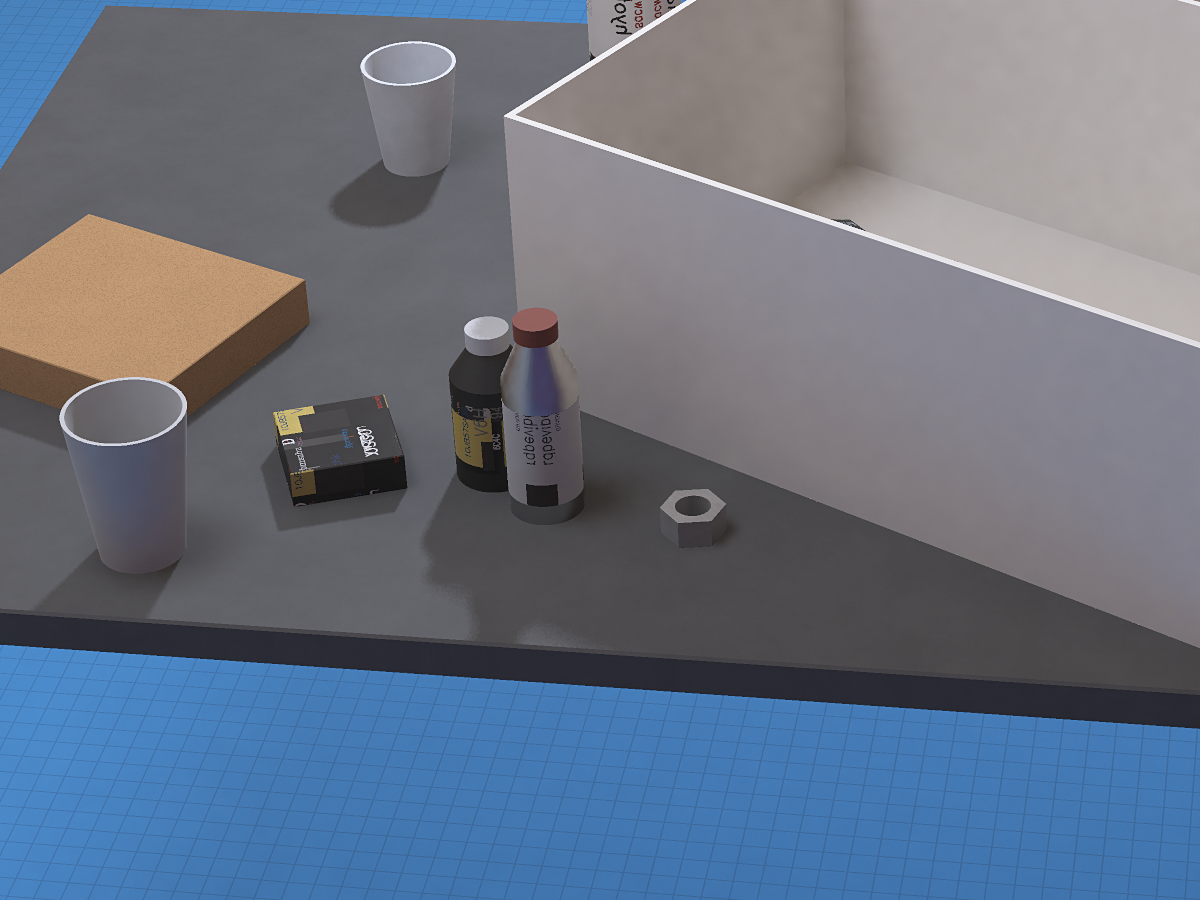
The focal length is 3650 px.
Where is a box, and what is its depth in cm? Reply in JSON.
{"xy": [138, 314], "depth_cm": 264.4}
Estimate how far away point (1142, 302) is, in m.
2.657
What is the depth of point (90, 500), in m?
2.409
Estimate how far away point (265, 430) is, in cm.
257.7
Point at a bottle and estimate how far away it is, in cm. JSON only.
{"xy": [541, 423], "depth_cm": 241.6}
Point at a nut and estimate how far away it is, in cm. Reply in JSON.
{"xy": [693, 518], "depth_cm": 242.2}
